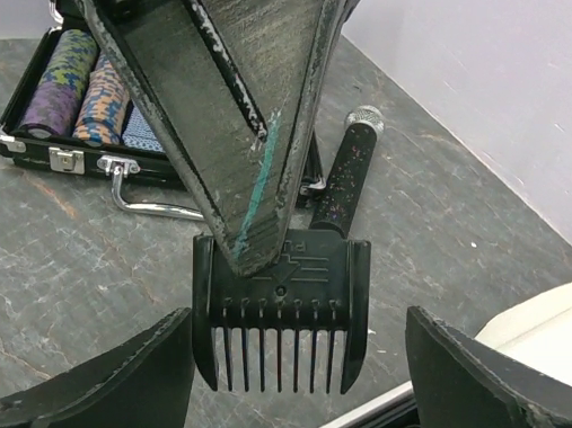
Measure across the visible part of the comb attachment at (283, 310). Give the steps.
Physical span: about 4.7 cm
Opposite edges: (193, 308), (366, 312)
Span in the image = sqrt((366 - 193)^2 + (312 - 308)^2) = 173 px
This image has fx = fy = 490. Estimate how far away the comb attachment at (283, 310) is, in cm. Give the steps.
Depth = focal length * physical span / span in the image = 490 * 4.7 / 173 = 13.3 cm
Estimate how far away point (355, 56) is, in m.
0.792
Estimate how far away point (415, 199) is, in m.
0.585
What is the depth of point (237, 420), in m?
0.348
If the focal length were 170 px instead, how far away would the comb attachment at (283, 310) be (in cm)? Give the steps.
Depth = focal length * physical span / span in the image = 170 * 4.7 / 173 = 4.6 cm
